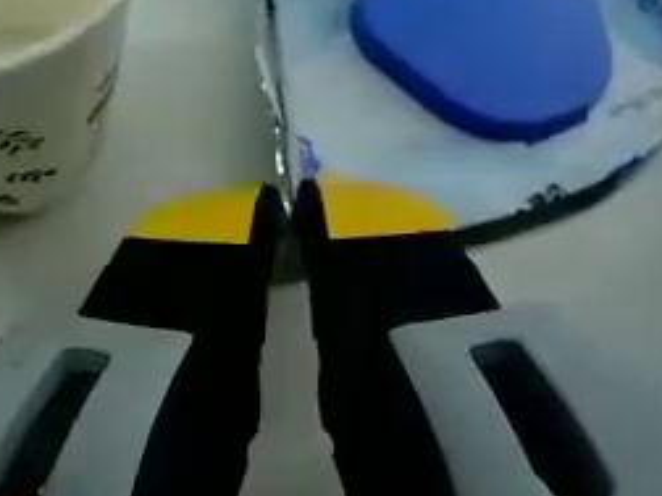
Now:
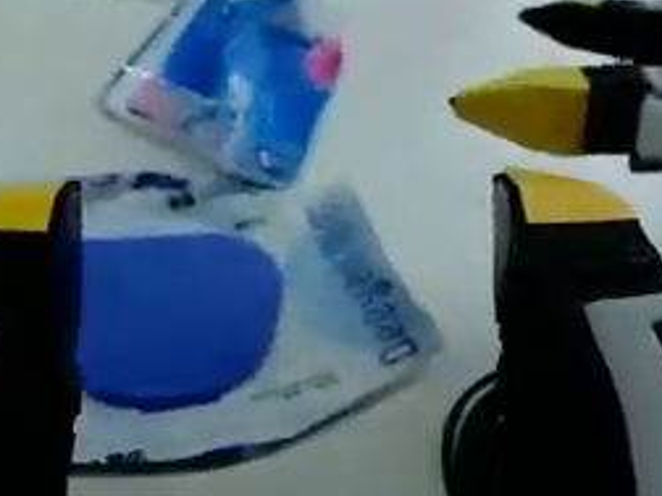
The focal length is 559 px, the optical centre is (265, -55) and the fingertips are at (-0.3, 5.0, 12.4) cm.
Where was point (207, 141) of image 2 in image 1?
out of view
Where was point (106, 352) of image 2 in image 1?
[476, 82]
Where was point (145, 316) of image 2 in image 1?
[495, 42]
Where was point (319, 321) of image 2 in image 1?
[630, 40]
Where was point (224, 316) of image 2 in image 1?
[565, 33]
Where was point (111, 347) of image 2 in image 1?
[478, 76]
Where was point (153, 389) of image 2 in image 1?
[535, 112]
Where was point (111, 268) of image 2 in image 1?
out of view
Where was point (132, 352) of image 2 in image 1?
[498, 80]
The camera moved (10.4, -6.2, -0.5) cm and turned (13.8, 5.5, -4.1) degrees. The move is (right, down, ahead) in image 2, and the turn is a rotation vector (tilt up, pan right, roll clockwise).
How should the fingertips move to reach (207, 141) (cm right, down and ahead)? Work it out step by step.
In image 1: out of view, so can't triangulate
Depth by eye ≈ 25.2 cm
Right of the camera ≈ -2.8 cm
Down from the camera ≈ 9.3 cm
Offset = (right, down, depth) − fingertips = (-2.8, 9.3, 25.2) − (-0.3, 5.0, 12.4) = (-2.5, 4.3, 12.8) cm
Would the fingertips close on that exact spot? no
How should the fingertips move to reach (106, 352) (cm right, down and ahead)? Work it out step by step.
In image 1: (476, 82)
Lens distortion: too large to triangulate
Depth by eye ≈ 15.3 cm
Right of the camera ≈ -5.7 cm
Down from the camera ≈ 14.4 cm
Offset = (right, down, depth) − fingertips = (-5.7, 14.4, 15.3) − (-0.3, 5.0, 12.4) = (-5.4, 9.4, 2.9) cm
Would the fingertips close on that exact spot? no
